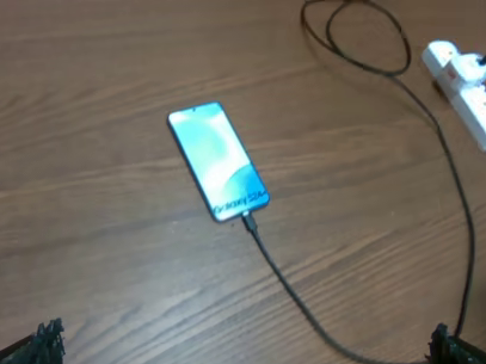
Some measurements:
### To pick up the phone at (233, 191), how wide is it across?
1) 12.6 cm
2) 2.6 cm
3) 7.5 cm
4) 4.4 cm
3

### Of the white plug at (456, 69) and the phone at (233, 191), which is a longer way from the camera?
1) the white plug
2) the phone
1

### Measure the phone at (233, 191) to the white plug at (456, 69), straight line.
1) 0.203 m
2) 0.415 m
2

